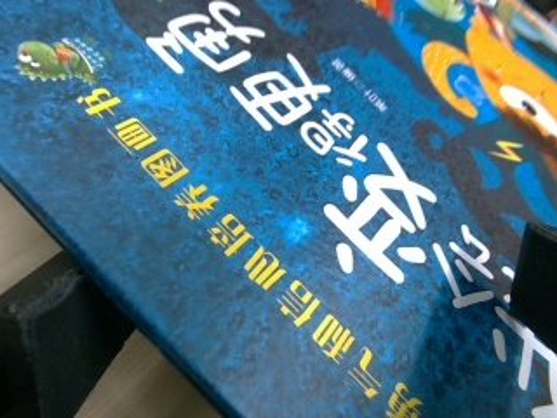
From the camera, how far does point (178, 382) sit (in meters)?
0.12

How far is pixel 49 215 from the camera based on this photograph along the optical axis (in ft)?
0.22

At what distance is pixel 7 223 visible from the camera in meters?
0.13

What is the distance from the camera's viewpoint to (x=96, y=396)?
0.12m

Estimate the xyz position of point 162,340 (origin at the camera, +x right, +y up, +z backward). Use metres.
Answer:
(-0.019, -0.022, -0.063)

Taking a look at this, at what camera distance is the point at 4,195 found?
0.443 ft

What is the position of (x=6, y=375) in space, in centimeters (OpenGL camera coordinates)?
(-3.8, -2.3, -5.4)

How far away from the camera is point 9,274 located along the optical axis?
125 millimetres

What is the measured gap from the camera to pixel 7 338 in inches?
2.06

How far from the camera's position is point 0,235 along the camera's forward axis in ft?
0.42

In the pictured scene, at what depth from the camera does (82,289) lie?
2.51 inches
